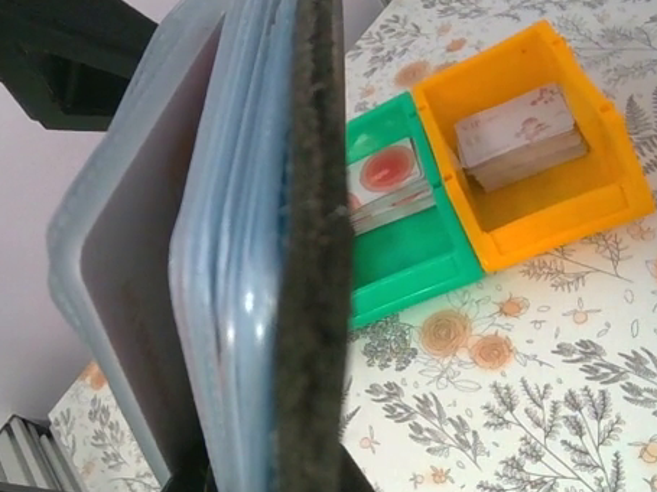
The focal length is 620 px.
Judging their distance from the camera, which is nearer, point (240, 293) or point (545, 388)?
point (240, 293)

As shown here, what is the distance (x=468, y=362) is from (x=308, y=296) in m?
0.438

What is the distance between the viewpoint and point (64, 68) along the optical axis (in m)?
0.150

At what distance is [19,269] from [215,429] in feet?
2.225

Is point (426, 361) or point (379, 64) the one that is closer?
point (426, 361)

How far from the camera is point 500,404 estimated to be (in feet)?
1.455

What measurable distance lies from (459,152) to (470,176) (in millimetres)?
22

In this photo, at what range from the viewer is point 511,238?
46.5 centimetres

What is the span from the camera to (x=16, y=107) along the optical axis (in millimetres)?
593

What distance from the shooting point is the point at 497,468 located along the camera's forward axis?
16.53 inches

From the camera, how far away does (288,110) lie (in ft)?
0.213

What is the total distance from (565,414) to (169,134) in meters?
0.407

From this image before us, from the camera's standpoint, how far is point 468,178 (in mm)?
539

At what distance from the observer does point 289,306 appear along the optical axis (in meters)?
0.055

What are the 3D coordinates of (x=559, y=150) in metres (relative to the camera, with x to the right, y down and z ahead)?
(0.183, -0.076, 0.518)

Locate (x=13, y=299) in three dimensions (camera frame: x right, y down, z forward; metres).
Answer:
(-0.353, 0.060, 0.658)

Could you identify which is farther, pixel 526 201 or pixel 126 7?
pixel 526 201

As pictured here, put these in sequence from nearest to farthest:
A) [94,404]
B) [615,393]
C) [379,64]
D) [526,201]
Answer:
1. [615,393]
2. [526,201]
3. [94,404]
4. [379,64]

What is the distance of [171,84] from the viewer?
72 mm

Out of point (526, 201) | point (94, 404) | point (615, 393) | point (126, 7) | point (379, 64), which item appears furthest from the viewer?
point (379, 64)

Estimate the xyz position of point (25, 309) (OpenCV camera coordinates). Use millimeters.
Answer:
(-346, 72, 671)

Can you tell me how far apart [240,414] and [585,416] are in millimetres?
407

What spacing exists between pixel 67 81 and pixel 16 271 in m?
0.574
